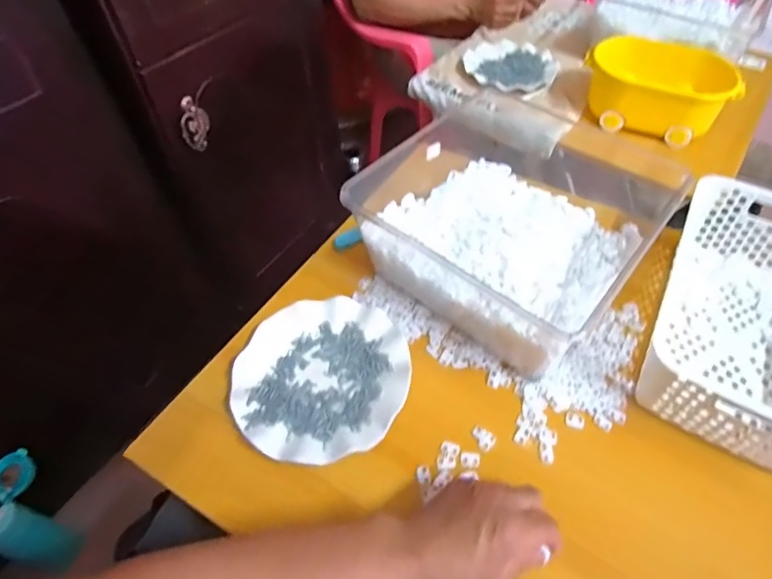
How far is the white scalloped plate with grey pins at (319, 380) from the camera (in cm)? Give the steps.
Endpoints: (230, 380), (411, 380)
Physical size ≈ 19.6 cm
Apparent size = 411 − 230 = 181 px
Focal length ≈ 490 px
Depth = focal length × physical size ÷ apparent size = 490 × 19.6 ÷ 181 = 53.1 cm
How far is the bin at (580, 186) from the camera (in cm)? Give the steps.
Endpoints: (364, 168), (592, 327)
Physical size ≈ 34.9 cm
Apparent size = √((592 − 364)² + (327 − 168)²) = 278 px
Depth = focal length × physical size ÷ apparent size = 490 × 34.9 ÷ 278 = 61.5 cm
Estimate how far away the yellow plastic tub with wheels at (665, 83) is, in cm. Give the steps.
Endpoints: (586, 58), (743, 96)
Physical size ≈ 27.8 cm
Apparent size = √((743 − 586)² + (96 − 58)²) = 162 px
Depth = focal length × physical size ÷ apparent size = 490 × 27.8 ÷ 162 = 84.1 cm
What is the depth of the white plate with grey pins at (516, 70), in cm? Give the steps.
Endpoints: (461, 57), (556, 75)
Physical size ≈ 19.4 cm
Apparent size = √((556 − 461)² + (75 − 57)²) = 97 px
Depth = focal length × physical size ÷ apparent size = 490 × 19.4 ÷ 97 = 98.0 cm
